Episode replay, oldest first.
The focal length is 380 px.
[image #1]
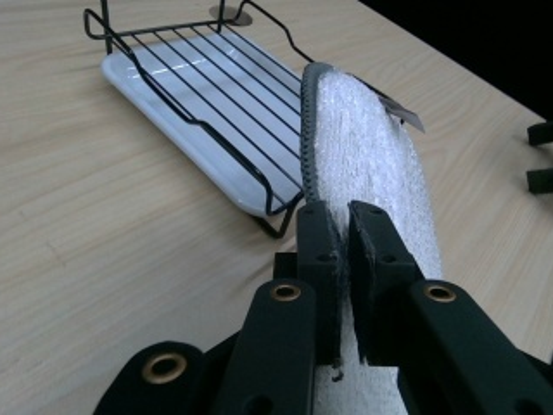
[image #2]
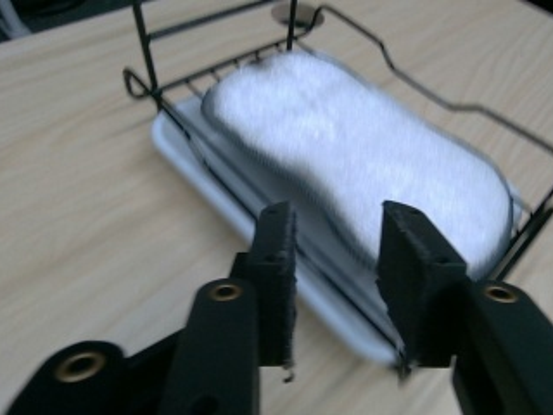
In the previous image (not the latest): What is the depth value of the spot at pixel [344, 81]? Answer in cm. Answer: around 16.0 cm
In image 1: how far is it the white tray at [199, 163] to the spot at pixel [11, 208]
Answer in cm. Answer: around 10.4 cm
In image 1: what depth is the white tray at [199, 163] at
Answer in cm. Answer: around 24.2 cm
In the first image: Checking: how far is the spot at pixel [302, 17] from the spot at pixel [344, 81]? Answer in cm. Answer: around 36.9 cm
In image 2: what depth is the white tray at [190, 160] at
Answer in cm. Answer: around 20.4 cm
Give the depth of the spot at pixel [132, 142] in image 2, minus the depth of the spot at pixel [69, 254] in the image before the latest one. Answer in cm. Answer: 3.4 cm
